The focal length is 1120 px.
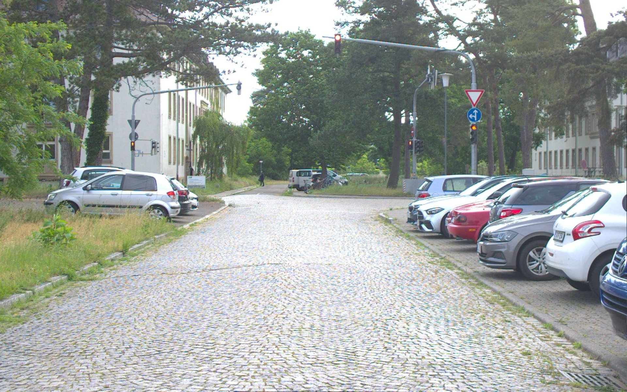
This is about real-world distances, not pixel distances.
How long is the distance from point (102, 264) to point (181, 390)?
10.4 m

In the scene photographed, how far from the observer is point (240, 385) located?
7.98 metres

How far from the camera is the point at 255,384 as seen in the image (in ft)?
26.2

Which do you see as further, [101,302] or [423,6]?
[423,6]

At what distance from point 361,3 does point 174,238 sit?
5086 cm

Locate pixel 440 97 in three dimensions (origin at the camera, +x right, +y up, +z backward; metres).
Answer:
(8.23, 6.01, -71.55)

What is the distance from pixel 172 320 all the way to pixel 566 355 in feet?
12.9

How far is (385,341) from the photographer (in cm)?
1012

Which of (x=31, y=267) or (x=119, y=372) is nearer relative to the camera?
(x=119, y=372)

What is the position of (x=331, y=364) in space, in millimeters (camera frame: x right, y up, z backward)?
(159, -1371, -8981)

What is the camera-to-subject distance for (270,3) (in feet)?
170

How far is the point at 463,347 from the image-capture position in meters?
9.88

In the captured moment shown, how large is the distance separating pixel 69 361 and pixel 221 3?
4510 centimetres

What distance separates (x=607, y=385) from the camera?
8.81 m

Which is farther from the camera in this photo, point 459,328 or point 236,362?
point 459,328

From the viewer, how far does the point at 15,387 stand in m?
8.05

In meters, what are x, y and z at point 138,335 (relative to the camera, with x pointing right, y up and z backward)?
(-1.57, -1.30, -10.22)

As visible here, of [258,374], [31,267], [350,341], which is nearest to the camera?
[258,374]

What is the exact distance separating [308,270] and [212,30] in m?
32.0

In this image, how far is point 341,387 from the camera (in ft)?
26.3

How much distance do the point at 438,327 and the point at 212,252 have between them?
1002cm

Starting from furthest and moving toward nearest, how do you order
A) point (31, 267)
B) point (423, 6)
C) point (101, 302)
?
1. point (423, 6)
2. point (31, 267)
3. point (101, 302)

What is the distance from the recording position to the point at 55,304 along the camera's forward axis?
1320 cm
